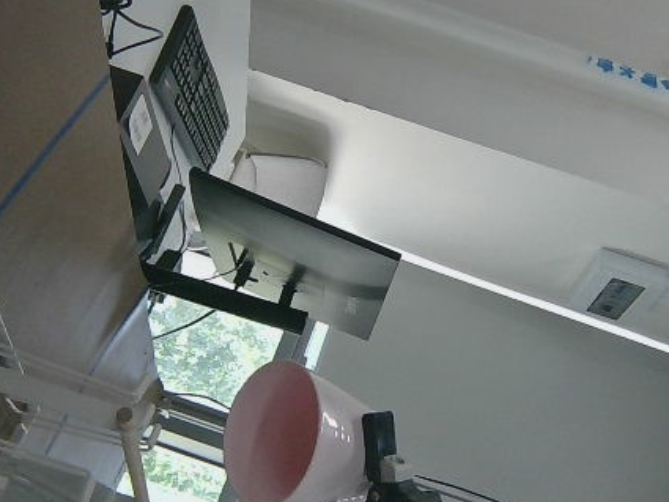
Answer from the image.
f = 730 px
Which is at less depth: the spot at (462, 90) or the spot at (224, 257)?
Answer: the spot at (224, 257)
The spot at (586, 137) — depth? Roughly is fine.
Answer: about 2.4m
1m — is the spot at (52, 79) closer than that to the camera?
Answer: yes
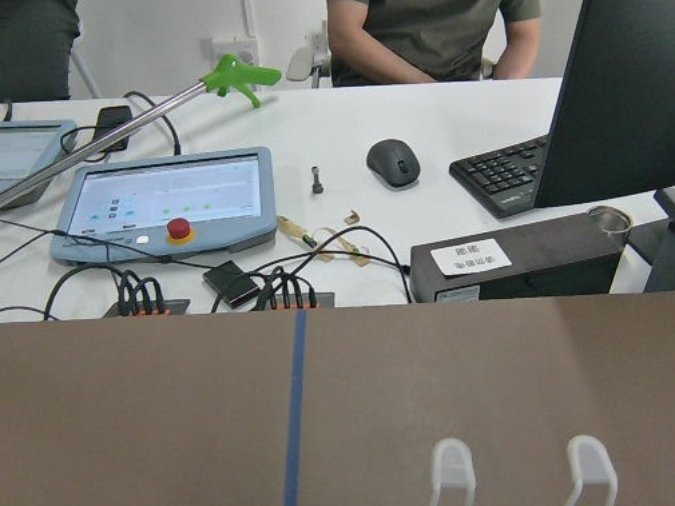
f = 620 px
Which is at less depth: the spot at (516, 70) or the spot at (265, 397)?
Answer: the spot at (265, 397)
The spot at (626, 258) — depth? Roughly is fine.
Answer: about 0.8m
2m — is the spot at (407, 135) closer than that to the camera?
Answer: yes
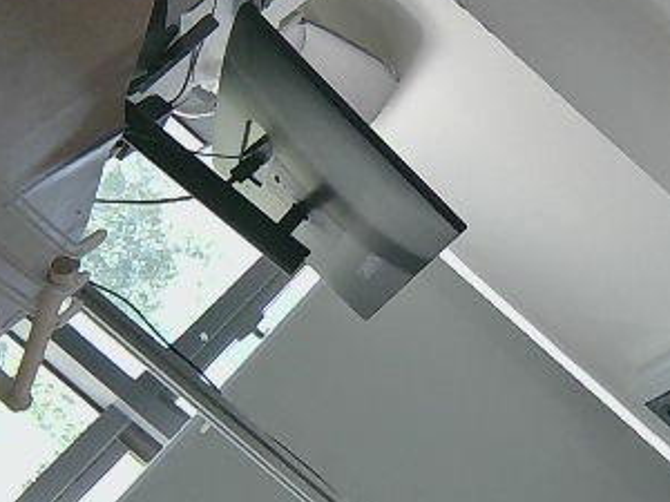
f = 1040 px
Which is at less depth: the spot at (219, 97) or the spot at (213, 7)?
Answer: the spot at (219, 97)
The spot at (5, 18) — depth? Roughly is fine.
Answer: about 0.8m
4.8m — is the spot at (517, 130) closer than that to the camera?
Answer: yes
